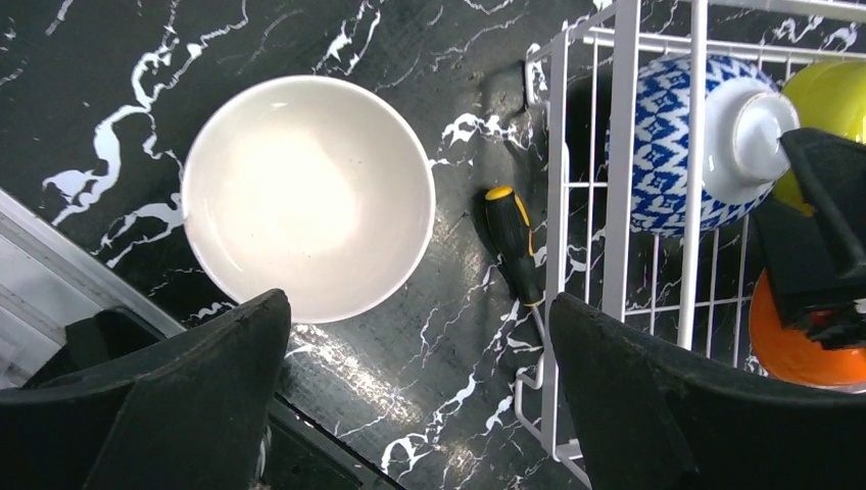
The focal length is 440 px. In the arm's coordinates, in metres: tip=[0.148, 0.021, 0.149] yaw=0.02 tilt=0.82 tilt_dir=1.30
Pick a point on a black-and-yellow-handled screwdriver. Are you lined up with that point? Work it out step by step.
Black-and-yellow-handled screwdriver: pixel (510, 229)
Spot straight below the gripper: (370, 264)
Error right in the image ≈ 0.093 m
Error up in the image ≈ 0.017 m
Image right, in the arm's axes = (cos(yaw), sin(yaw)) = (cos(0.02), sin(0.02)) = (1.000, 0.020)
Image up, in the arm's axes = (-sin(yaw), cos(yaw)) = (-0.020, 1.000)
Move = error right * image right + error up * image up = 0.093 * (1.000, 0.020) + 0.017 * (-0.020, 1.000) = (0.093, 0.019) m
Target = tip + move = (0.148, 0.021) + (0.093, 0.019) = (0.241, 0.040) m
Distance to move = sqrt(0.093^2 + 0.019^2) = 0.095 m
Lined up (within 0.02 m)? 0.095 >= 0.02, so no
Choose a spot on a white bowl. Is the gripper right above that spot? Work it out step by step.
White bowl: pixel (307, 194)
Spot straight below the gripper: (370, 264)
Error right in the image ≈ -0.031 m
Error up in the image ≈ 0.039 m
Image right, in the arm's axes = (cos(yaw), sin(yaw)) = (cos(0.02), sin(0.02)) = (1.000, 0.020)
Image up, in the arm's axes = (-sin(yaw), cos(yaw)) = (-0.020, 1.000)
Move = error right * image right + error up * image up = -0.031 * (1.000, 0.020) + 0.039 * (-0.020, 1.000) = (-0.032, 0.038) m
Target = tip + move = (0.148, 0.021) + (-0.032, 0.038) = (0.116, 0.059) m
Distance to move = sqrt((-0.032)^2 + 0.038^2) = 0.050 m
Lined up (within 0.02 m)? 0.050 >= 0.02, so no
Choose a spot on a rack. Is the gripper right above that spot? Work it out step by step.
Rack: pixel (629, 41)
Spot straight below the gripper: (370, 264)
Error right in the image ≈ 0.106 m
Error up in the image ≈ 0.106 m
Image right, in the arm's axes = (cos(yaw), sin(yaw)) = (cos(0.02), sin(0.02)) = (1.000, 0.020)
Image up, in the arm's axes = (-sin(yaw), cos(yaw)) = (-0.020, 1.000)
Move = error right * image right + error up * image up = 0.106 * (1.000, 0.020) + 0.106 * (-0.020, 1.000) = (0.104, 0.108) m
Target = tip + move = (0.148, 0.021) + (0.104, 0.108) = (0.252, 0.129) m
Distance to move = sqrt(0.104^2 + 0.108^2) = 0.150 m
Lined up (within 0.02 m)? 0.150 >= 0.02, so no
